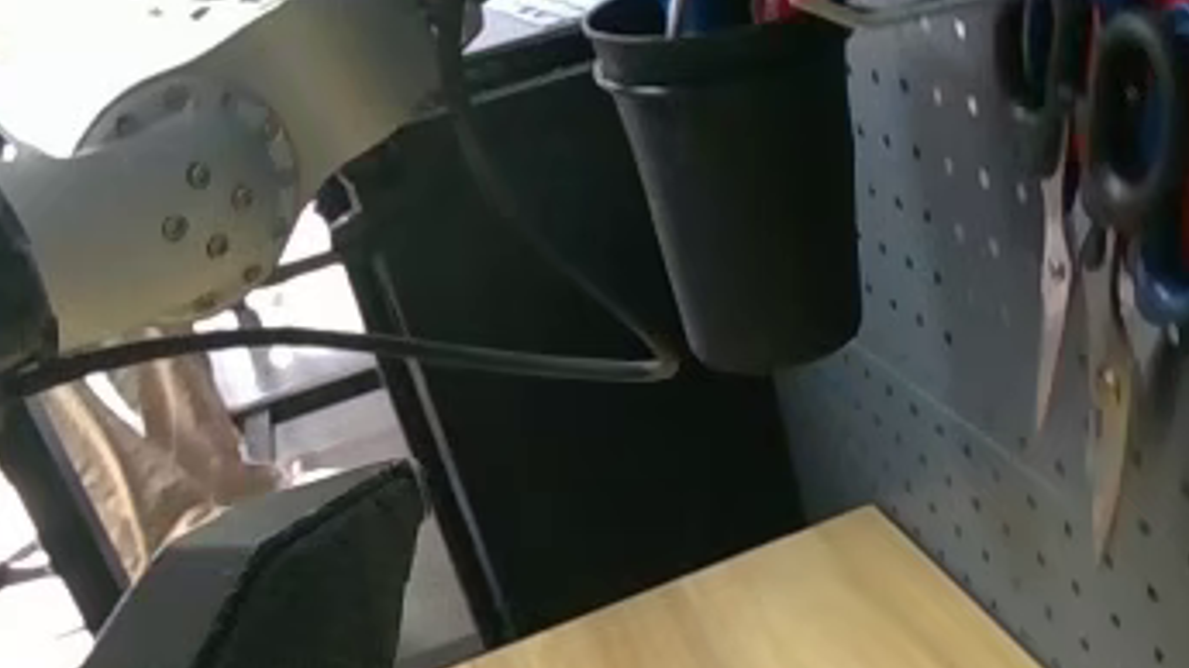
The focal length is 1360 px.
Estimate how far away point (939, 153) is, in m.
0.444
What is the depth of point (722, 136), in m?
0.385
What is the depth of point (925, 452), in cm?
55.7
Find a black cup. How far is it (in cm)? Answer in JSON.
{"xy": [739, 108], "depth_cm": 38.2}
